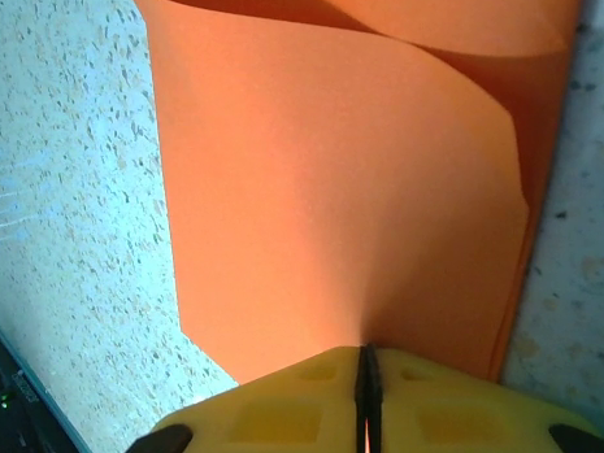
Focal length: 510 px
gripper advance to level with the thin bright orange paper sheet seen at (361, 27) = 8mm
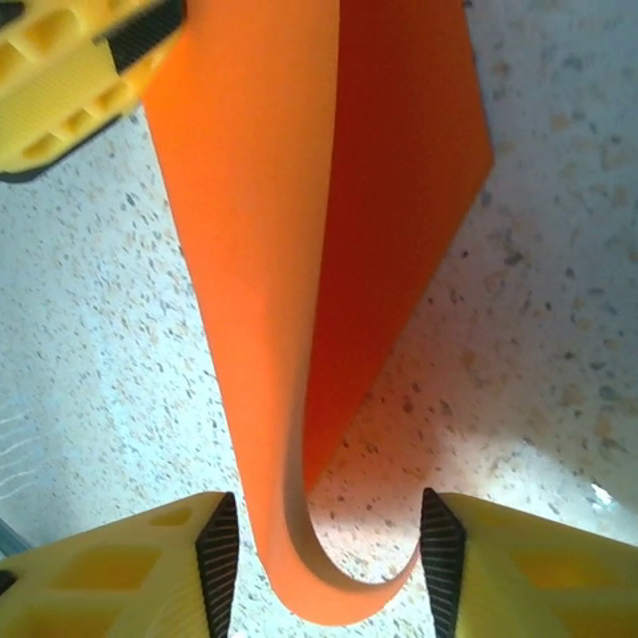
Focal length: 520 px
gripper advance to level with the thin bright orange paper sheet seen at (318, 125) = 47mm
